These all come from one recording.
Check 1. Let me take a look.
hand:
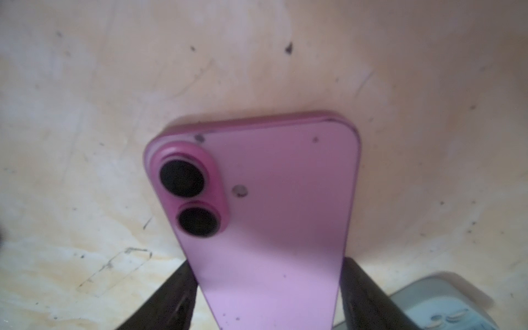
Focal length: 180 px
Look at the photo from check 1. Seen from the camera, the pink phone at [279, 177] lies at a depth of 0.063 metres.
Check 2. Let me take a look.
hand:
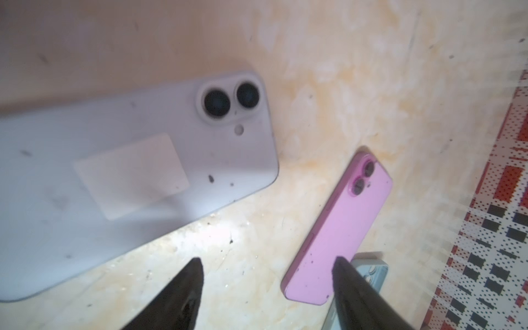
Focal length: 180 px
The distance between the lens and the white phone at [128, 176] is 0.092 metres.
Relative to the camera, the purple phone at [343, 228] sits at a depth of 0.185 metres.
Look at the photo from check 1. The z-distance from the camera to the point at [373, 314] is 0.062 metres.
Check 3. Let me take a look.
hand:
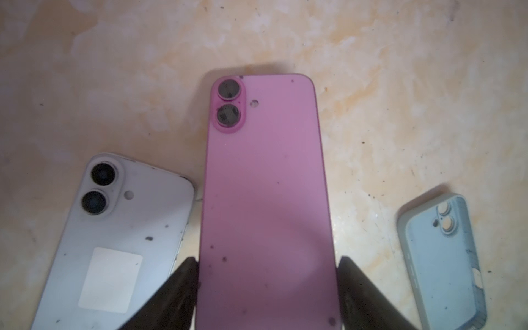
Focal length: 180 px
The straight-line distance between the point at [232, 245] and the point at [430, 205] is 0.194 metres.
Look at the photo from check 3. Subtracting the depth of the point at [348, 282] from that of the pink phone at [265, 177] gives 0.029 metres.
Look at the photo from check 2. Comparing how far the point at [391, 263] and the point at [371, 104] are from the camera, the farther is the point at [391, 263].
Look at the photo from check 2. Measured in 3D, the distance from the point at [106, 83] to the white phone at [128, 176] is 0.041 metres.
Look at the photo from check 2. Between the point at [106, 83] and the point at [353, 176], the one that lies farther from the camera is the point at [353, 176].
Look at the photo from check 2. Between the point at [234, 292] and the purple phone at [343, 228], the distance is 0.113 metres.
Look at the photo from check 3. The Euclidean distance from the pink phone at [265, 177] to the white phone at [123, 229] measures 0.107 metres.
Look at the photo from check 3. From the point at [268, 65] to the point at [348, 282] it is 0.142 metres.
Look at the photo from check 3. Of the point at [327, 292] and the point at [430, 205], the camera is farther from the point at [430, 205].
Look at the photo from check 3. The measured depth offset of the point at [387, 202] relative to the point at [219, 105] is 0.058 metres.
